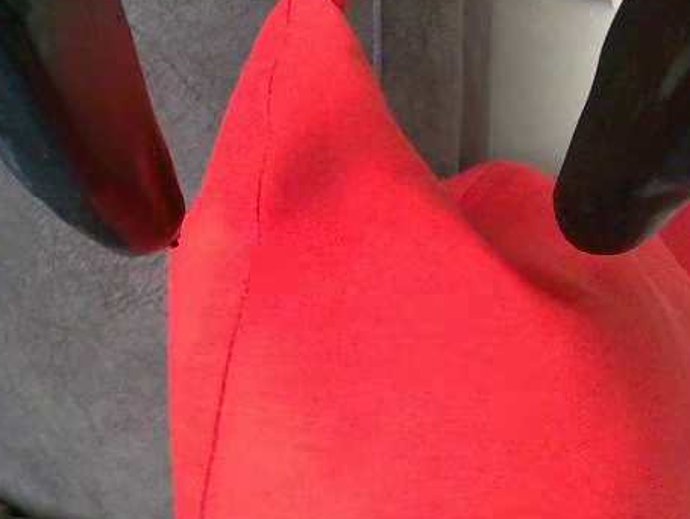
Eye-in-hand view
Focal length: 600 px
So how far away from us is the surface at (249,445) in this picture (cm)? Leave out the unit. 10.3
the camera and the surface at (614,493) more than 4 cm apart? Yes.
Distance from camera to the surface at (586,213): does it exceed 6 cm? Yes.
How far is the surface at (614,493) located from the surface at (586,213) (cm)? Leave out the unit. 4.4
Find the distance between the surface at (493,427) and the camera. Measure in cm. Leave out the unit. 9.4
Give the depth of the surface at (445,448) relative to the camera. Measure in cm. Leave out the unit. 9.4
